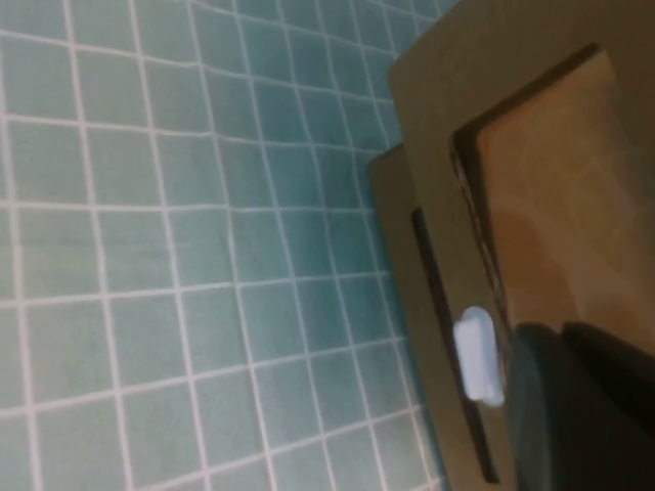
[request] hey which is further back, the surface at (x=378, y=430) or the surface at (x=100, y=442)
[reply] the surface at (x=378, y=430)
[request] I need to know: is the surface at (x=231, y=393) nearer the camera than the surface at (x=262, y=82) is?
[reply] yes
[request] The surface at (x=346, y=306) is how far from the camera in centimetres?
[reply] approx. 43.0 cm
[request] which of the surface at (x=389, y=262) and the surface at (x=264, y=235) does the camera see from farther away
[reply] the surface at (x=389, y=262)
